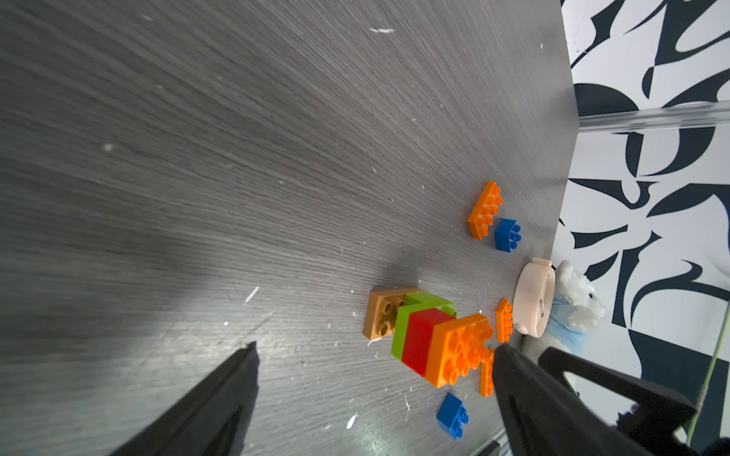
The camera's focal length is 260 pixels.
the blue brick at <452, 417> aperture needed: 3.8 cm
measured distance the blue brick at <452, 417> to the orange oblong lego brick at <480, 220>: 21.8 cm
